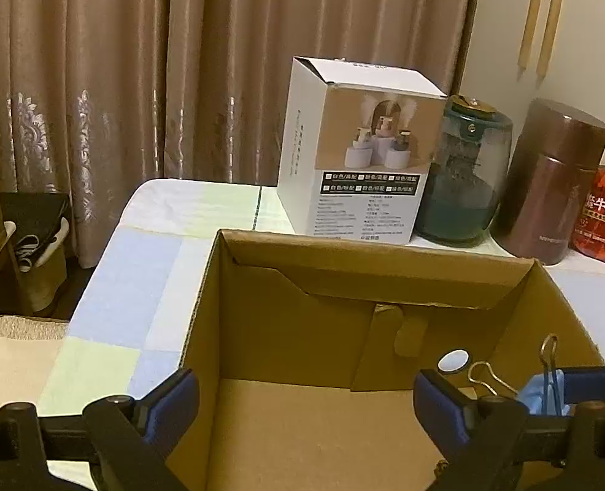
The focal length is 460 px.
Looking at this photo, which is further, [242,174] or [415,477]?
[242,174]

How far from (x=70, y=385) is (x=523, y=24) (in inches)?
45.67

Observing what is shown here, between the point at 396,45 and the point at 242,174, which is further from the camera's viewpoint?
the point at 242,174

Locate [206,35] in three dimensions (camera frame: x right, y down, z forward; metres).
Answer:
(-0.277, -0.609, 1.205)

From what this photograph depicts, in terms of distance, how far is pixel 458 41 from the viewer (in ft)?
4.119

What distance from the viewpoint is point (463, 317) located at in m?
0.299

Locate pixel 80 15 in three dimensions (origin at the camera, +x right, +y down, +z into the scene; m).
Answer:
(-0.663, -0.695, 1.132)

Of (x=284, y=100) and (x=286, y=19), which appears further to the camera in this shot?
(x=284, y=100)

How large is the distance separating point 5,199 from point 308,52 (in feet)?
3.657

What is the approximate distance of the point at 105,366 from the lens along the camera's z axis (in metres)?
0.324

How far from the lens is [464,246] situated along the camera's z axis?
0.547 m

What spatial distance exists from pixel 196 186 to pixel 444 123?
1.046ft

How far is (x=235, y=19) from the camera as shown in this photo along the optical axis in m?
1.187

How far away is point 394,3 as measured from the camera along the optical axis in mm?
1189

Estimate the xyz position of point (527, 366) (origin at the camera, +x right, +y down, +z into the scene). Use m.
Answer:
(0.152, 0.081, 0.276)

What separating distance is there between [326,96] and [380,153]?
0.085 meters

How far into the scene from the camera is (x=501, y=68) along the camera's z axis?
1.062m

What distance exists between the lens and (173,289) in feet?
1.350

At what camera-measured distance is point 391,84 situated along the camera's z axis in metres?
0.432

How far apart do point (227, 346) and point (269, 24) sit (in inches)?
47.25

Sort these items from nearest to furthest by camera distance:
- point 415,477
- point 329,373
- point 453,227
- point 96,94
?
point 415,477 → point 329,373 → point 453,227 → point 96,94

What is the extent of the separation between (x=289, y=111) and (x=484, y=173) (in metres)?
0.233

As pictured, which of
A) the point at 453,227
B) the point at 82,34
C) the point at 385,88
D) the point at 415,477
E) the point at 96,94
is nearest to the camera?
the point at 415,477
